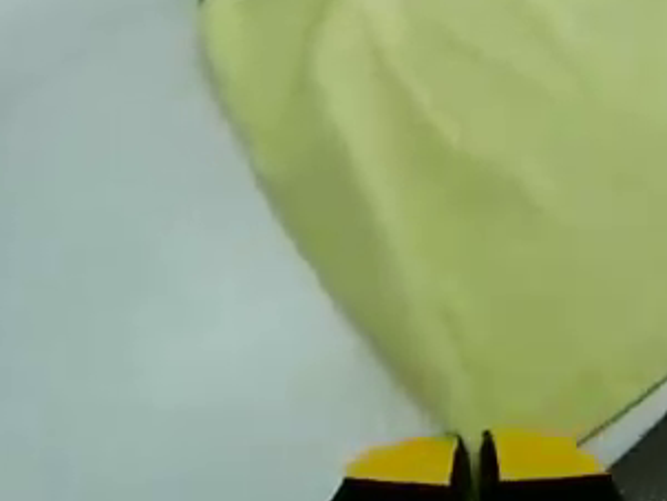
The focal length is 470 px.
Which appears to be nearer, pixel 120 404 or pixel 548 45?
pixel 120 404

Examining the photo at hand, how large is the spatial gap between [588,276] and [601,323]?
16mm

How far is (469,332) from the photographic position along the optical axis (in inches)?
5.19

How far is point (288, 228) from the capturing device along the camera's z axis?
15.2 cm

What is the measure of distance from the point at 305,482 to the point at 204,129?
12.8cm

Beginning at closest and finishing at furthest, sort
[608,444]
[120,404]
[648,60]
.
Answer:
[608,444]
[120,404]
[648,60]

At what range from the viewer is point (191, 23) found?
0.202m

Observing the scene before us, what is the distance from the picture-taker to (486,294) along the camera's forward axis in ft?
0.444

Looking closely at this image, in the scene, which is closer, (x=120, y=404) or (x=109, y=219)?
(x=120, y=404)

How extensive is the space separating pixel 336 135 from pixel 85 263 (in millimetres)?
107

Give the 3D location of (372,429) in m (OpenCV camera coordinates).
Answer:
(0.009, 0.051, 0.127)

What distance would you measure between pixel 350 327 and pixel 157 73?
0.142m

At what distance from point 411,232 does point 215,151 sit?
8.0 cm

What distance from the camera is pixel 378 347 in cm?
13.4

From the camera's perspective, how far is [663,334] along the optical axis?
12.0 centimetres

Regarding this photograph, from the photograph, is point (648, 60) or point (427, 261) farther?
point (648, 60)

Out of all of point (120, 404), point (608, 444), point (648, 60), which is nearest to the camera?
point (608, 444)

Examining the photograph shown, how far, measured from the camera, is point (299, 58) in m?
0.178

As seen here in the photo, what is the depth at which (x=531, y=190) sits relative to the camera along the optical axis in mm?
146

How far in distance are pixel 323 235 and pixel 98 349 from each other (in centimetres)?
9.1

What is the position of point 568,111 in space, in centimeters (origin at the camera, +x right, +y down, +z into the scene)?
(8.7, -5.4, 15.6)

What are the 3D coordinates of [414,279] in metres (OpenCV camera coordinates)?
(0.024, 0.009, 0.140)

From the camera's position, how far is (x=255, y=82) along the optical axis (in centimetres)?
17.6
